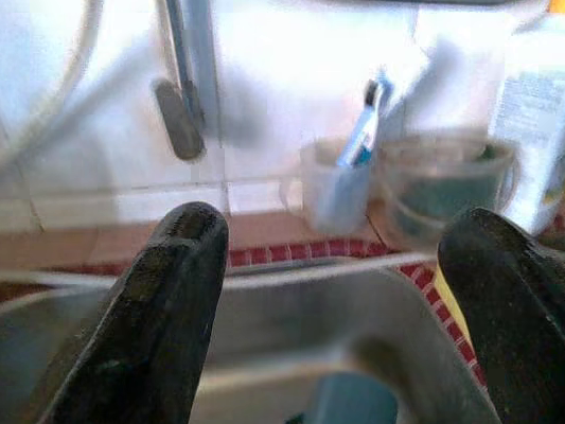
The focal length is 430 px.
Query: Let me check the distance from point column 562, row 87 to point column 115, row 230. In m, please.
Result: Approximately 0.426 m
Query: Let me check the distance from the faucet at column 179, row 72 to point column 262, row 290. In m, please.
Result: Approximately 0.202 m
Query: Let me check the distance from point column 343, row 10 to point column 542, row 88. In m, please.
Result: Approximately 0.182 m
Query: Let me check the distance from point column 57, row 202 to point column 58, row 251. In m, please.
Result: Approximately 0.048 m
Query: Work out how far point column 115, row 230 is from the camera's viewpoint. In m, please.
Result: Approximately 0.435 m
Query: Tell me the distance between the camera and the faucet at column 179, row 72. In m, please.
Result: Approximately 0.345 m
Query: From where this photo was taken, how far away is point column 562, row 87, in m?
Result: Approximately 0.336 m
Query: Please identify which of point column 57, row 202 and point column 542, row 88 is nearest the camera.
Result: Point column 542, row 88
